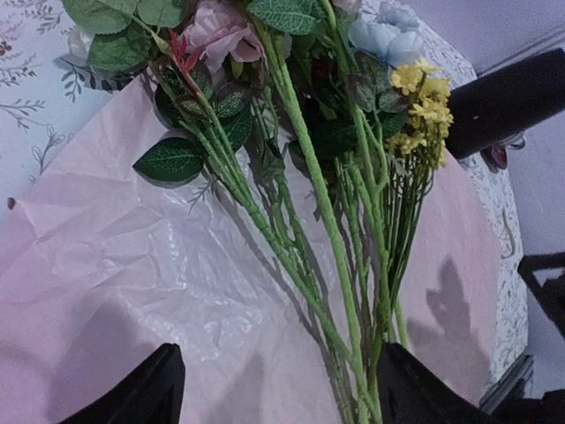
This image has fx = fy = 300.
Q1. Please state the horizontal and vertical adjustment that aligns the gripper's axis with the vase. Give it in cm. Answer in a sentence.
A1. Shift 27.4 cm right and 8.8 cm up.

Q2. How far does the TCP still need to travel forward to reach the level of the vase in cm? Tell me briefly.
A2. Roughly 23.9 cm ahead of the tips.

